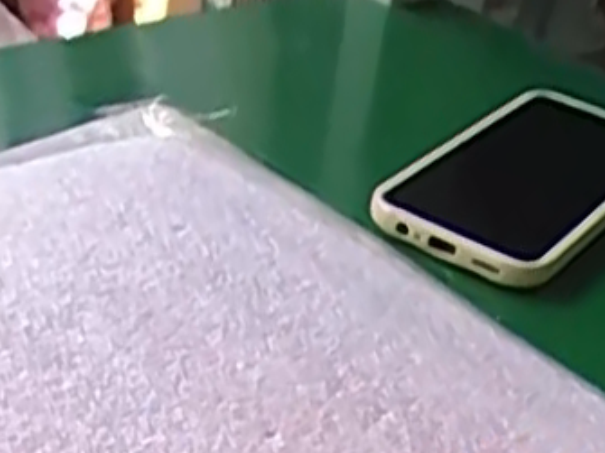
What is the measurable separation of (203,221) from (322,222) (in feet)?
0.172

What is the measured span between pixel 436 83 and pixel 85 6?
1.268 m

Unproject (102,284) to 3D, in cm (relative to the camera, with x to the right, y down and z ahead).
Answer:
(-7.0, 2.0, 40.5)

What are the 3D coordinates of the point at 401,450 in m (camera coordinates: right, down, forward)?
(0.030, 0.068, 0.353)

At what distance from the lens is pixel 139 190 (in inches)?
18.42

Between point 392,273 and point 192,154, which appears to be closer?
point 392,273

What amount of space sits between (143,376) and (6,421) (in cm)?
4.6

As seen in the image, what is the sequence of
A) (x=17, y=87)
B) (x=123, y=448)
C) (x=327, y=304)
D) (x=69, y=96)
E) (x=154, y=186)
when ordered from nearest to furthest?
(x=123, y=448)
(x=327, y=304)
(x=154, y=186)
(x=17, y=87)
(x=69, y=96)

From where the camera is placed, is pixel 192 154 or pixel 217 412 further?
pixel 192 154

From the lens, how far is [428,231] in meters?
0.494

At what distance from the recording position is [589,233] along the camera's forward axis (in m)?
0.510

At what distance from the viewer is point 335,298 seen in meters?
0.413

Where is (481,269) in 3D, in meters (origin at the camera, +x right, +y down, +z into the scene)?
(0.073, 0.018, 0.477)

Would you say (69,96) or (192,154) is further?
(69,96)

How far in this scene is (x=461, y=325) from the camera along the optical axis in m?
0.414

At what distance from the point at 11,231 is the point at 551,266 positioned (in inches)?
8.48

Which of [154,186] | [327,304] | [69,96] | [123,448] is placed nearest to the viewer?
[123,448]

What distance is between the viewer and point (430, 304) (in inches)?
16.72

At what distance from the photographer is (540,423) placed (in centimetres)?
37.3

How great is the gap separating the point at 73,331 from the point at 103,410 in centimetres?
3.9

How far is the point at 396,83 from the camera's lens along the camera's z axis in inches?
31.42

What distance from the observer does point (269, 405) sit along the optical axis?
0.361 metres

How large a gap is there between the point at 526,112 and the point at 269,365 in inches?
10.53
